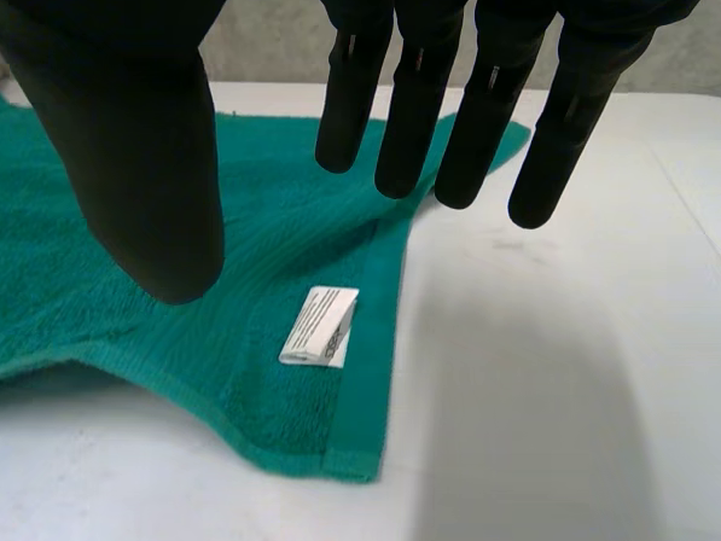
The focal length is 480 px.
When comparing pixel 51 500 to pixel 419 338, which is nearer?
pixel 51 500

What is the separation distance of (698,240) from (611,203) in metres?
0.057

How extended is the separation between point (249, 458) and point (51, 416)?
8.4cm

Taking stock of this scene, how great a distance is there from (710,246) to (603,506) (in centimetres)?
19.7

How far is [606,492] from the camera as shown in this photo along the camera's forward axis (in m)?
0.163

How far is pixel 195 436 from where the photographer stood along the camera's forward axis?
0.582 ft

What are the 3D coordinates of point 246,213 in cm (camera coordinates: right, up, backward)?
(-7.4, 3.7, -30.8)

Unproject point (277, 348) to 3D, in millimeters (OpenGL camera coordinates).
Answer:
(-37, -34, -210)

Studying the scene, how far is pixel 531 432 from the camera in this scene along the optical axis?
0.180 meters

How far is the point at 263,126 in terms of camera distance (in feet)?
1.482

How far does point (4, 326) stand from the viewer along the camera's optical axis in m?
0.220

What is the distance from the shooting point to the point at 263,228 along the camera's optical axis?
10.58 inches

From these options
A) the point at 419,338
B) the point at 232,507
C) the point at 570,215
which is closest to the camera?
the point at 232,507

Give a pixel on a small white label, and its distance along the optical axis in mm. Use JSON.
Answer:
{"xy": [319, 327], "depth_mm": 212}

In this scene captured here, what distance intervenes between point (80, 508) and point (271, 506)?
2.55 inches

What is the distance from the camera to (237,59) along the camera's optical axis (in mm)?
651

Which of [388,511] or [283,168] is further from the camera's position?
[283,168]

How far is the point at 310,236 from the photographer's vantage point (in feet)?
0.871
